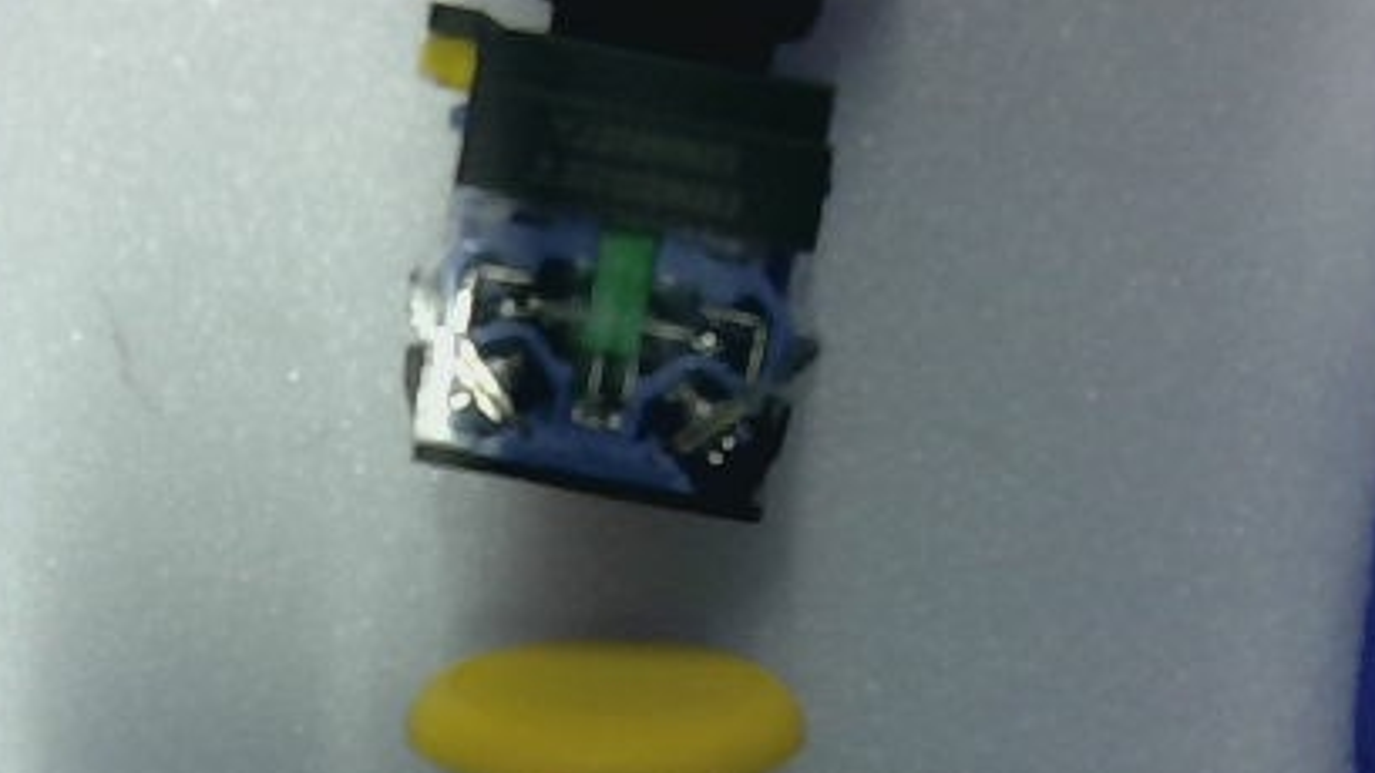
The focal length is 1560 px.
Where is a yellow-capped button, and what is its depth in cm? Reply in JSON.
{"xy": [556, 720], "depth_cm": 15.0}
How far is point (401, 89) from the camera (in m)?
0.166
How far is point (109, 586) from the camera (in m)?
0.173
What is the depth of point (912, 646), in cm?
17.5
